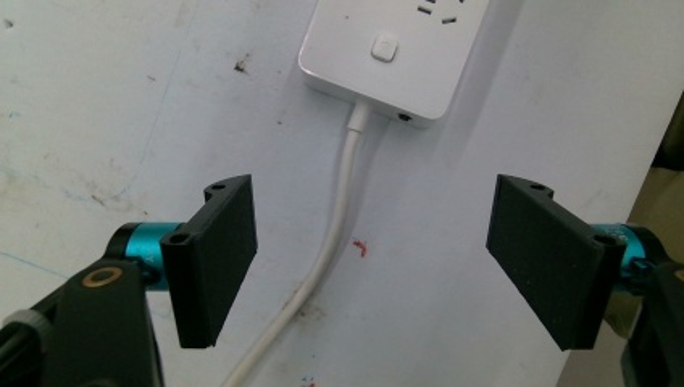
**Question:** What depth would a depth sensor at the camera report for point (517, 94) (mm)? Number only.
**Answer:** 214

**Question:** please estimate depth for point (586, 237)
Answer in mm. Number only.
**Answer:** 73

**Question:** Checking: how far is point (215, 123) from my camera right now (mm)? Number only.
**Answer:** 222

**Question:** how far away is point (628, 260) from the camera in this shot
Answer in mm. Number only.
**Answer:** 78

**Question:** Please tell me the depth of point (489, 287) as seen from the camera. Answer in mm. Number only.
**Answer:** 219

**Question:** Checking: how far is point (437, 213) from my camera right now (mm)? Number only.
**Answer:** 218

